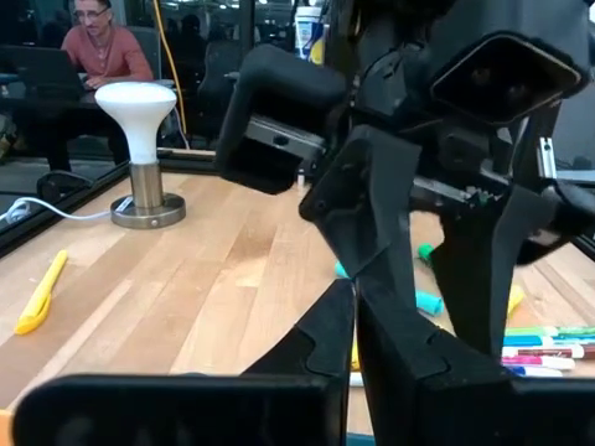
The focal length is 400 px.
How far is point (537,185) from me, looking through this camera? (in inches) Point (537,185) sits about 7 inches away.
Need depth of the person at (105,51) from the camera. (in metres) 2.37 metres or so.
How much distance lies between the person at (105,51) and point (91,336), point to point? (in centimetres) Best guess: 247 centimetres.
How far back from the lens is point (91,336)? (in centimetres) It's roughly 35 centimetres from the lens.
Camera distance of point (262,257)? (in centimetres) About 49 centimetres.
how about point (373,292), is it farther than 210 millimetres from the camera nope
